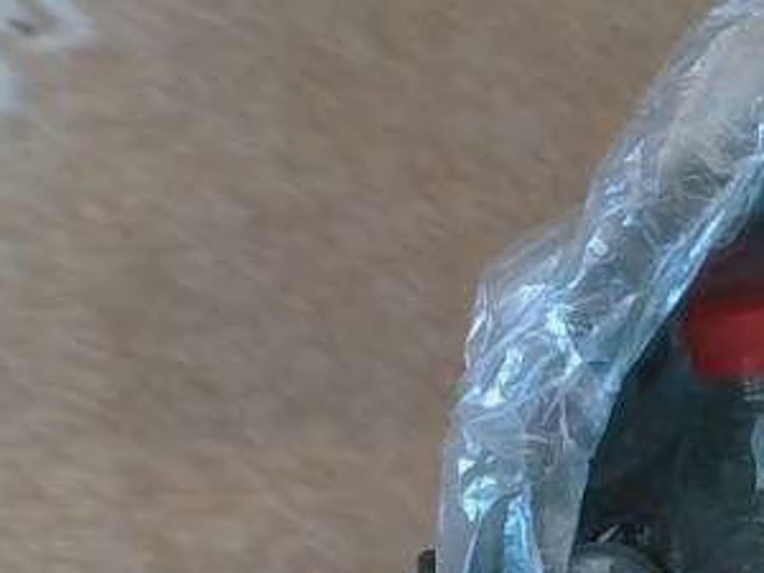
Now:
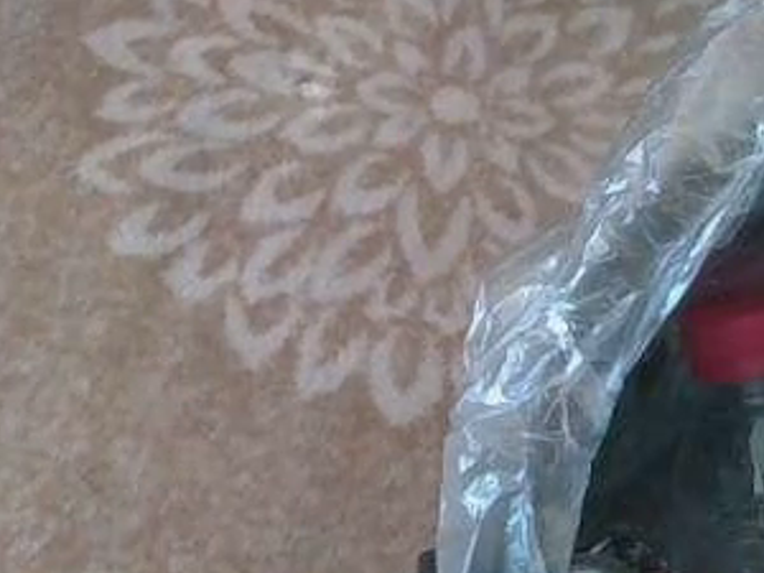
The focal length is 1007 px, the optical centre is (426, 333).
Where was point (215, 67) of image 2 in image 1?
out of view
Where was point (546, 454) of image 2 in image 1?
moved
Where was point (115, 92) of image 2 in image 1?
out of view
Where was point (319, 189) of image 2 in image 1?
out of view
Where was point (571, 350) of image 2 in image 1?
moved
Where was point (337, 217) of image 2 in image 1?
out of view
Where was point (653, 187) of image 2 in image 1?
moved
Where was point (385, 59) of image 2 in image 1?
out of view
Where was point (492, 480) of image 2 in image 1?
moved
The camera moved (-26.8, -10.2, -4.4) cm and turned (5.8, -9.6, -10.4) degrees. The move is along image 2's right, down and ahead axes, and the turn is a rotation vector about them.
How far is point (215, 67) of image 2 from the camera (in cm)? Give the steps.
In image 1: out of view, so can't triangulate
Depth ≈ 62.6 cm
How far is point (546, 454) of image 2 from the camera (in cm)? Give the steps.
In image 1: it moved, so can't triangulate
Depth ≈ 15.7 cm
